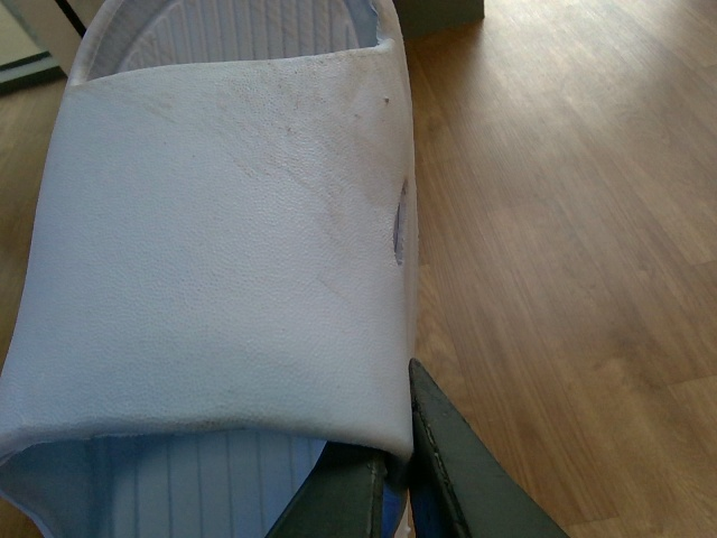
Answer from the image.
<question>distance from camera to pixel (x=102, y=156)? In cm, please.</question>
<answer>8</answer>
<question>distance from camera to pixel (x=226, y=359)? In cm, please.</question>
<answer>7</answer>
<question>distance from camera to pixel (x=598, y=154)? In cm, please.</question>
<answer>67</answer>
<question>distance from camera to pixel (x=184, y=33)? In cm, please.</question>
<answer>11</answer>
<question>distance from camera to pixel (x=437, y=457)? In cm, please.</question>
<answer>7</answer>
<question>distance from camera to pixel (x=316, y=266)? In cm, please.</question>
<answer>7</answer>
